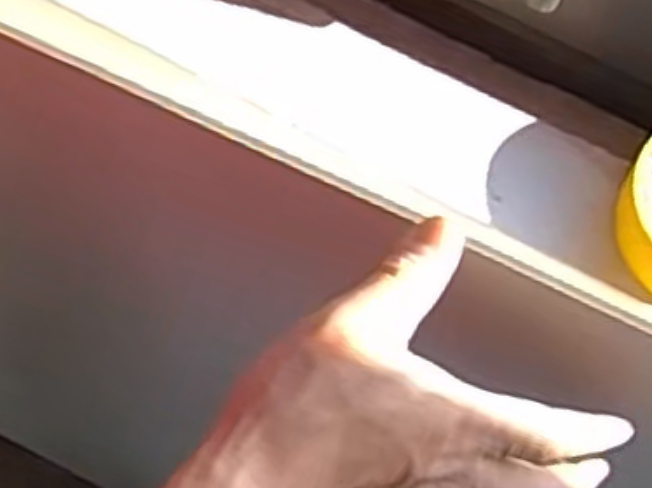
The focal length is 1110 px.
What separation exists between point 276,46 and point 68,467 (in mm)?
964

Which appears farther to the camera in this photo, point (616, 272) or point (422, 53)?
point (422, 53)

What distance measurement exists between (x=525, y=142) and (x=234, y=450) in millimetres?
208

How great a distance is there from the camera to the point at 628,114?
0.531m

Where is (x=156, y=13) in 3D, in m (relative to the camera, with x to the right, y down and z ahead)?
(-0.082, -0.111, 0.537)

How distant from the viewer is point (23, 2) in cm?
54.7

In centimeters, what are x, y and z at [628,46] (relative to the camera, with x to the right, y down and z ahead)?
(13.6, -8.9, 50.5)

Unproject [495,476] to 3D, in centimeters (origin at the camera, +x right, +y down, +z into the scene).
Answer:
(7.0, 9.6, 45.4)

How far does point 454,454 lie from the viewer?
1.414 feet

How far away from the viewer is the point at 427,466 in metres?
0.430

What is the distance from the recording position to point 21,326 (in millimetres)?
1076

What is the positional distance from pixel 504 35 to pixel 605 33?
0.051 metres

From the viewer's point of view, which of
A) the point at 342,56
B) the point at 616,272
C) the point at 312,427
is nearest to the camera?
the point at 312,427

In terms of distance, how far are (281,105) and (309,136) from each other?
0.069 feet

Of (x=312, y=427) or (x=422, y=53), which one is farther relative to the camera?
(x=422, y=53)

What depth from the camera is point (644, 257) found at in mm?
474

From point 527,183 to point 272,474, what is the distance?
187 mm

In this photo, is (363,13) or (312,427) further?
(363,13)

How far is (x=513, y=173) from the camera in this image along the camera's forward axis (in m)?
0.510

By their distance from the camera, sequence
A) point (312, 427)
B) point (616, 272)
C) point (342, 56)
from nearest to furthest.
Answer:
point (312, 427), point (616, 272), point (342, 56)

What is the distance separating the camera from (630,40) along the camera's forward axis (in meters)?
0.502

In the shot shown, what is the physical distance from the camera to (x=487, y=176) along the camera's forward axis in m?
0.508

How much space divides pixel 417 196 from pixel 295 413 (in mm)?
137
